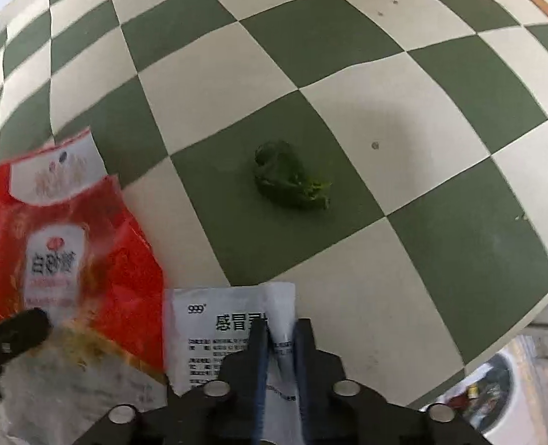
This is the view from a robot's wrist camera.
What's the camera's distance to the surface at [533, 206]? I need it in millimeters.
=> Depth: 144 millimeters.
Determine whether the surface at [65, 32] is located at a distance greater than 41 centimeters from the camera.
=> nope
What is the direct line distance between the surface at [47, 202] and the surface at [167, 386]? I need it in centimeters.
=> Estimated: 14.3 centimeters.
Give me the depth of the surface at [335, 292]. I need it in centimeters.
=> That's 14.9 centimeters.
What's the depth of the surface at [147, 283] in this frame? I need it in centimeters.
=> Close to 14.9 centimeters.
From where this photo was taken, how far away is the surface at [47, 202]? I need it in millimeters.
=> Around 167 millimeters.
